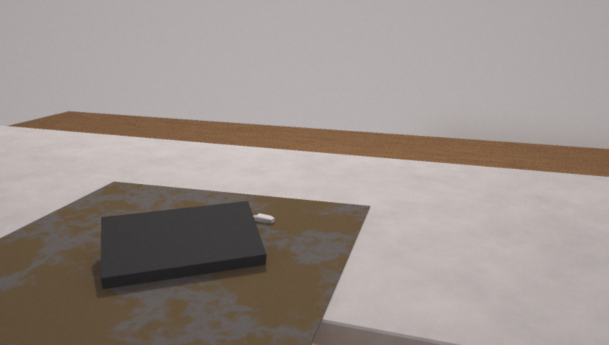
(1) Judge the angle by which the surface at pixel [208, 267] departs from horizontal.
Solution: about 72 degrees
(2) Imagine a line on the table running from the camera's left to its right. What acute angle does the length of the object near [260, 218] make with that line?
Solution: about 27 degrees
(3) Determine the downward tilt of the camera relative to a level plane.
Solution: about 17 degrees
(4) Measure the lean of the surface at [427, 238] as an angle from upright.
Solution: about 90 degrees
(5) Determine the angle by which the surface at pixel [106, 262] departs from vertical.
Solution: about 72 degrees
